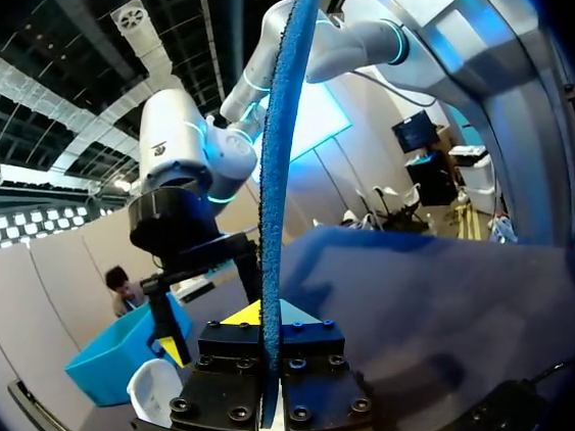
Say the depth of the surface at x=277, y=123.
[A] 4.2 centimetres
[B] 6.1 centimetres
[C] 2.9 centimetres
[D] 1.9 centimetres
[B]
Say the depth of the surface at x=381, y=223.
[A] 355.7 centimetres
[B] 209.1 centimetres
[B]
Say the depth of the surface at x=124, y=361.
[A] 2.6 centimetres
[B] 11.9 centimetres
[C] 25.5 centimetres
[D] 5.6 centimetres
[C]
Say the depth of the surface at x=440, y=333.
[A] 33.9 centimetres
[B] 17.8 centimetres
[B]
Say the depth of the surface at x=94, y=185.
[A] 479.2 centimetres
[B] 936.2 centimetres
[A]
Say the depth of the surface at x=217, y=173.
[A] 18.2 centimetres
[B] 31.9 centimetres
[B]
